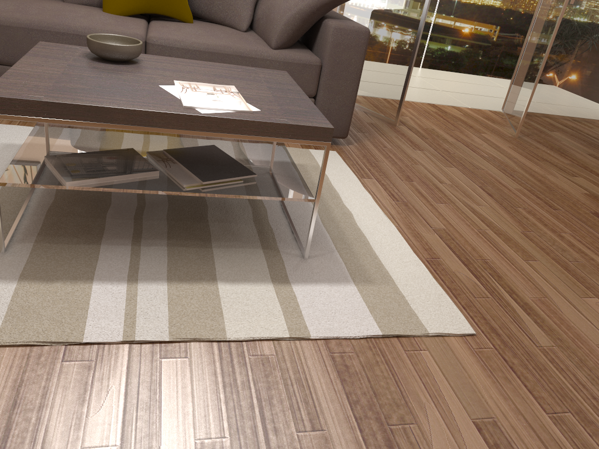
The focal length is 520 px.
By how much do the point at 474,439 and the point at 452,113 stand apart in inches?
155

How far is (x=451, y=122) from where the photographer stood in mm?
4541

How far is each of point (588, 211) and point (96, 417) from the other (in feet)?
9.70

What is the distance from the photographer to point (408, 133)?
3.99 metres

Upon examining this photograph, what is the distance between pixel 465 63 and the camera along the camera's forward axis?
27.5 ft

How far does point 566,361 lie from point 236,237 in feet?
4.27

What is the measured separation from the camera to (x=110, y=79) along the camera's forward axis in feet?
6.27

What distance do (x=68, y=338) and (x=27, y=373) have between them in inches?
5.8

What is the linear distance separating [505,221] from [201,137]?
1.66 m

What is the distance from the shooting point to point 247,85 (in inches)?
85.3

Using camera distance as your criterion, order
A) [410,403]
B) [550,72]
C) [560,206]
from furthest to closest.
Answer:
[550,72], [560,206], [410,403]

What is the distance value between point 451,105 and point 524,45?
857 millimetres

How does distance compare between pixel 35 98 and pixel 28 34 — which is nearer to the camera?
pixel 35 98

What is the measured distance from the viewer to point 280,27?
3.04 meters

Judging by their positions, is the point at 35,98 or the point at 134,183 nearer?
the point at 35,98

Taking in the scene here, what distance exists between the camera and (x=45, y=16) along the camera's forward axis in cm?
277

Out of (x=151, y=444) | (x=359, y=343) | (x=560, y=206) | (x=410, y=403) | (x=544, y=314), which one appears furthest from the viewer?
(x=560, y=206)

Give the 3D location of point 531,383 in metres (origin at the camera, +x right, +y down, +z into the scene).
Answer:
(0.74, 0.51, 1.65)

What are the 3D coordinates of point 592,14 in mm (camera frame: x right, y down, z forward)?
(2812, -2014, 4983)

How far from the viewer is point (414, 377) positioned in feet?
5.21

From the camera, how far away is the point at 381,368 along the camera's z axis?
1604 millimetres

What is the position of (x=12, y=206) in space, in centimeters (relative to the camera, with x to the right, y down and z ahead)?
(-115, -7, 208)
